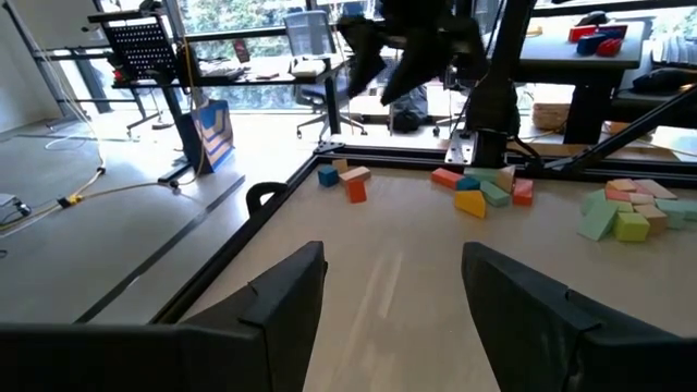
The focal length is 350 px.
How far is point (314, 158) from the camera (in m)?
0.788
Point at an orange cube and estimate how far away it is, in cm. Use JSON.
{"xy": [354, 185], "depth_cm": 64.3}
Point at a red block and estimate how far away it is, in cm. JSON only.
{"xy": [524, 184], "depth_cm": 61.4}
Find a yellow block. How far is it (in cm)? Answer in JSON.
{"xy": [471, 203], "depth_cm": 57.9}
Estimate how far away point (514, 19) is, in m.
0.582
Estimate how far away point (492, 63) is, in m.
0.608
